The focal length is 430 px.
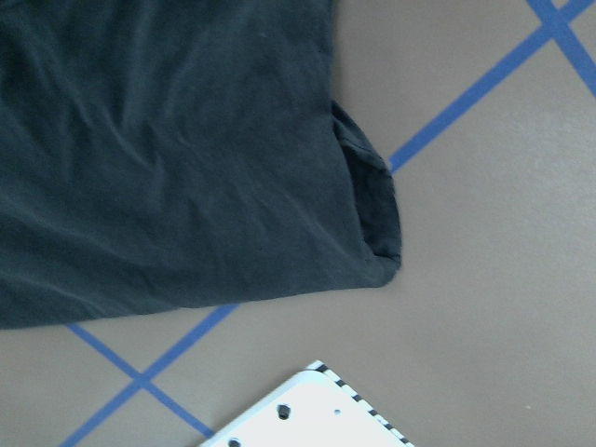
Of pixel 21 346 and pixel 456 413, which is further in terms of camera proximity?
pixel 21 346

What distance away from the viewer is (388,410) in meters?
0.340

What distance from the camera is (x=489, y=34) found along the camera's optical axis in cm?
25.0

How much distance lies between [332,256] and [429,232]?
6.9cm

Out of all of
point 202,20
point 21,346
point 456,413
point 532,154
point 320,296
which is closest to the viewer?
point 202,20

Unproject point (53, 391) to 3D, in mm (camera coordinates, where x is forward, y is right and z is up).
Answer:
(369, -211, -146)

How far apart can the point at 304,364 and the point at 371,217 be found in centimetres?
13.1

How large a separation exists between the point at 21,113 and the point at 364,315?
26.7 cm

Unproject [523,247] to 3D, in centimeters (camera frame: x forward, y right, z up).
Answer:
(28.9, 15.1, -1.7)

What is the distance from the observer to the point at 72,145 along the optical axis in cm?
28.2

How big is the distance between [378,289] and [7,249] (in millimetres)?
266

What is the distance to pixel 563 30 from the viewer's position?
0.800 ft

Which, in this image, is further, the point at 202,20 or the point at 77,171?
the point at 77,171

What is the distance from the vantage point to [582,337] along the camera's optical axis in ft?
0.995

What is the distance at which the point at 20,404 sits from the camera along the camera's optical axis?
37.7cm

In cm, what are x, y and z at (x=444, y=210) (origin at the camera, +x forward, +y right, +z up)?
(28.7, 9.7, 0.7)

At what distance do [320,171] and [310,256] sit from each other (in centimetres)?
5.9

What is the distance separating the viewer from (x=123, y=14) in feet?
0.820

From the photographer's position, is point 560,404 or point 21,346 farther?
point 21,346

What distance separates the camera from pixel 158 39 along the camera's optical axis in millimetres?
252

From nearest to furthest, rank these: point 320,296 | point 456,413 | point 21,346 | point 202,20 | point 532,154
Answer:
point 202,20 → point 532,154 → point 320,296 → point 456,413 → point 21,346

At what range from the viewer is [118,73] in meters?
0.262

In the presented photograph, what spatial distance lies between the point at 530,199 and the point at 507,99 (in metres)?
0.067
